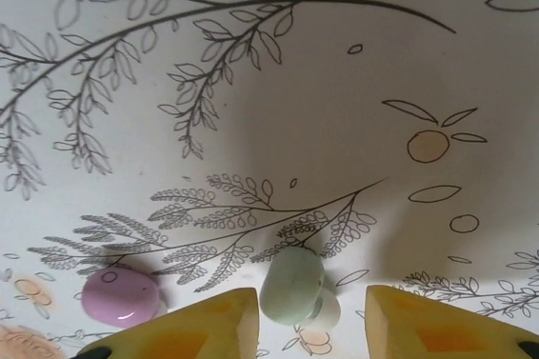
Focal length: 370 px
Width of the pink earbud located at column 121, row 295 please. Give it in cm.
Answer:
Around 1.6 centimeters, I'd say.
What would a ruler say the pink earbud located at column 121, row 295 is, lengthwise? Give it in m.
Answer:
I'd say 0.023 meters.
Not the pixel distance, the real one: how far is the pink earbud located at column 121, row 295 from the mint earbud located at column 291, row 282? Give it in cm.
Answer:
I get 5.2 centimeters.
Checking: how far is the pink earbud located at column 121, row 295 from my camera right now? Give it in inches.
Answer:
Somewhere near 4.1 inches.
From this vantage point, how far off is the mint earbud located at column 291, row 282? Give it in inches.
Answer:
It's about 3.6 inches away.
